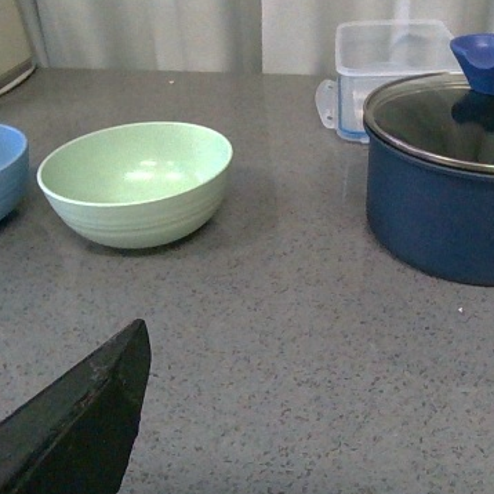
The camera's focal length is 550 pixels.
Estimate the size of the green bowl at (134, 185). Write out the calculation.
Physical span ≈ 12.2 cm
Edge pixels: (39, 184), (226, 184)
Apparent span = 226 − 39 = 187 px
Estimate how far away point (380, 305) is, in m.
0.333
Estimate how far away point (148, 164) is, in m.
0.441
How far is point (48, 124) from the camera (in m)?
0.591
